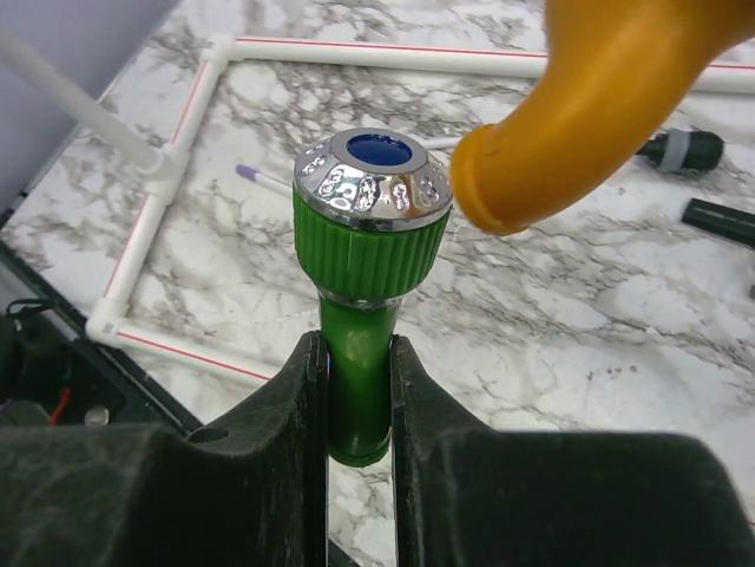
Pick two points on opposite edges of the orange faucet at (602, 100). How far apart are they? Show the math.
Physical size ≈ 2.1 cm
Edge pixels: (548, 45), (643, 142)
Apparent size = √((643 - 548)² + (142 - 45)²) = 136 px
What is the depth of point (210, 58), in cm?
57.1
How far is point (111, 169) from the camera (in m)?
0.598
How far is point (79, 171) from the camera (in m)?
0.612
